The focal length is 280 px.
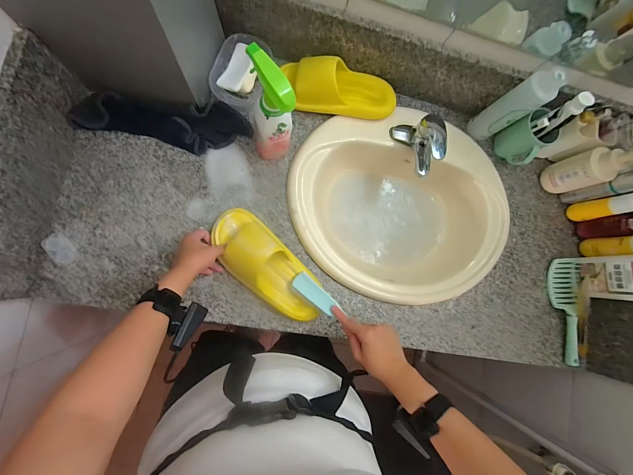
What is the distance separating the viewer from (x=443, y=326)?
0.652m

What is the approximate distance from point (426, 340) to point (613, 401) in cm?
47.5

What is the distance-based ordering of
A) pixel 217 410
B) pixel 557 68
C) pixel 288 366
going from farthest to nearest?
1. pixel 557 68
2. pixel 288 366
3. pixel 217 410

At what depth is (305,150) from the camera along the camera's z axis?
62.3 centimetres

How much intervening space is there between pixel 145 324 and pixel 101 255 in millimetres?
269

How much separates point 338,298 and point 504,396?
77.5 centimetres

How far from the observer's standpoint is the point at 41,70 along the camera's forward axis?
458 mm

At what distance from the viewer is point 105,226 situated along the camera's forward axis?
548 mm

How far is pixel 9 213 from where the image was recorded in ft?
1.458

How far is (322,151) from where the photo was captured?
2.087ft

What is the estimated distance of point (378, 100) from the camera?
2.075 ft

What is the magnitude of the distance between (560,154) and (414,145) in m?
0.385

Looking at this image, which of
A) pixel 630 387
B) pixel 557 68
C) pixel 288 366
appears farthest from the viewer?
pixel 630 387

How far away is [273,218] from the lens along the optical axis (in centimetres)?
60.6

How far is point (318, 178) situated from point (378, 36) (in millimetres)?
305

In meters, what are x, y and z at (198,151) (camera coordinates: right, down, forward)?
(-0.244, -0.178, 0.589)

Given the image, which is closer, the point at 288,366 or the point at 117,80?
the point at 288,366

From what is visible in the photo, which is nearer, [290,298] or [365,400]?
[290,298]

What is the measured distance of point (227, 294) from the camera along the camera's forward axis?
574mm

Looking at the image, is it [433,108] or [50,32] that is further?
[433,108]

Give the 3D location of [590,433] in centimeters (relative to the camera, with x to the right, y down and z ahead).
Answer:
(66.7, 47.7, 69.2)

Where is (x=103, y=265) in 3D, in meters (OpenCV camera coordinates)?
(-0.404, 0.053, 0.538)

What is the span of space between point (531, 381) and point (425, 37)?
3.224 feet
